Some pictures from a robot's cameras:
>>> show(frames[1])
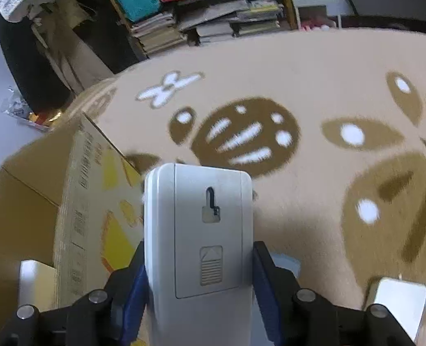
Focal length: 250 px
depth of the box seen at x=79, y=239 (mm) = 144
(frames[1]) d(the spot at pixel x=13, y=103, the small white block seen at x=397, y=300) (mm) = 1310
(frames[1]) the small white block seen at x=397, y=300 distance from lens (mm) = 125
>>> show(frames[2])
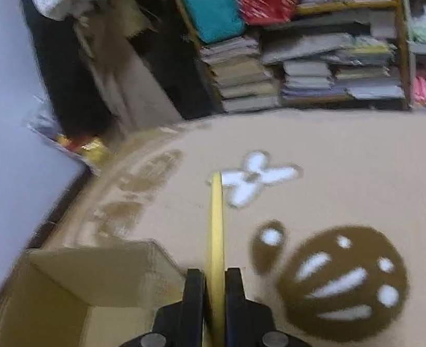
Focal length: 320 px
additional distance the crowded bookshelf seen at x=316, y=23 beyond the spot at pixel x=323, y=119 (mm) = 472
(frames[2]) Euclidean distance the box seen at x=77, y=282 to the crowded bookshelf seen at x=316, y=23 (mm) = 969
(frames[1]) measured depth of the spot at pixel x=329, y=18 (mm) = 952
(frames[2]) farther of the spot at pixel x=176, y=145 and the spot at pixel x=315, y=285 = spot at pixel x=176, y=145
